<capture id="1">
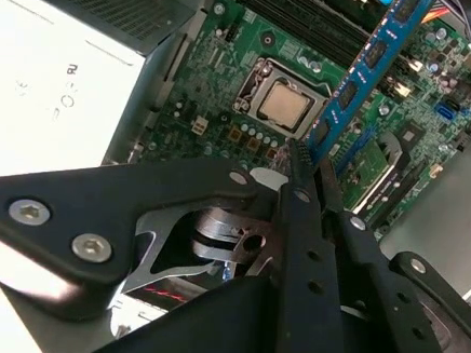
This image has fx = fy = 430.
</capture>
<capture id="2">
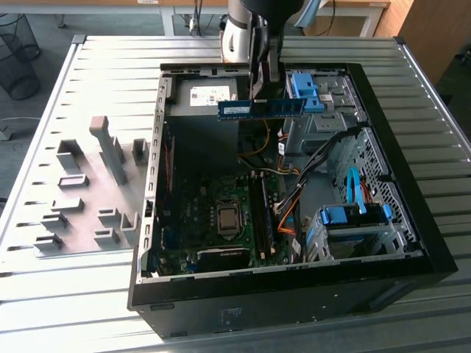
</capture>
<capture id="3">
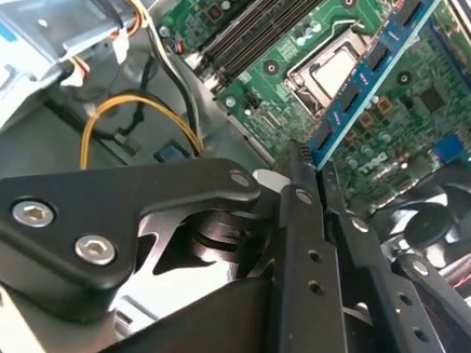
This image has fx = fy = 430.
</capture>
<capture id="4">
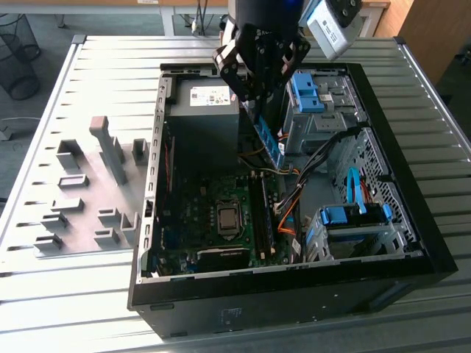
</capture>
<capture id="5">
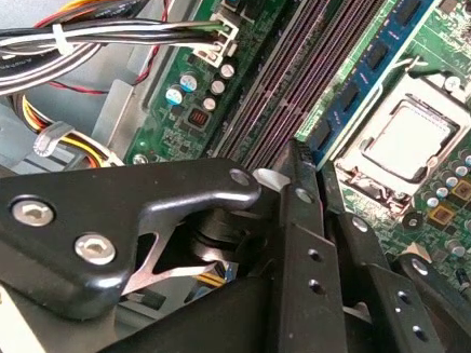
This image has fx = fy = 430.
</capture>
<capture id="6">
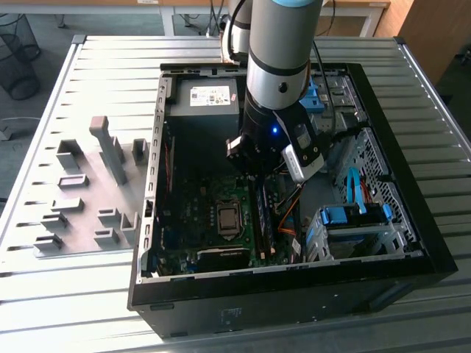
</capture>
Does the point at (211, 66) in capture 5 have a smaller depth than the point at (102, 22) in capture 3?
Yes
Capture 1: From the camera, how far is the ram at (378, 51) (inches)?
6.1 inches
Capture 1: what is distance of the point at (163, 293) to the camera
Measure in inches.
10.9 inches
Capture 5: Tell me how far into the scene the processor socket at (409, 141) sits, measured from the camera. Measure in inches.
8.2 inches
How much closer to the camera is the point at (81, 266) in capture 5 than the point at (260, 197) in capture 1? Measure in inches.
2.3 inches
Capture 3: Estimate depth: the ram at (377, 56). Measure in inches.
6.1 inches
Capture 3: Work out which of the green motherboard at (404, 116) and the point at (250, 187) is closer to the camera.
The point at (250, 187)
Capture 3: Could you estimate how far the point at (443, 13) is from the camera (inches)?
10.2 inches
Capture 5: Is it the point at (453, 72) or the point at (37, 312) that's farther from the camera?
The point at (453, 72)
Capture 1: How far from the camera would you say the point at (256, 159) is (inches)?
15.3 inches
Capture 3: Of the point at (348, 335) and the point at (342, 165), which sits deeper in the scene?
The point at (342, 165)
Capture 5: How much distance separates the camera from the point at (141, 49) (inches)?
8.4 inches
